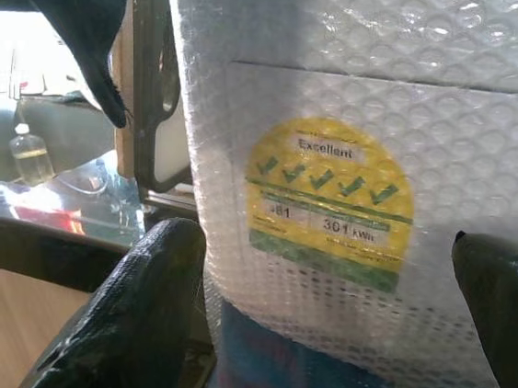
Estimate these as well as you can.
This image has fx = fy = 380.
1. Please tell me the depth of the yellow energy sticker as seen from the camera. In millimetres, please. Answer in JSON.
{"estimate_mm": 171}
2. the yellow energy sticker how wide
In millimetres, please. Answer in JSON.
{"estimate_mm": 80}
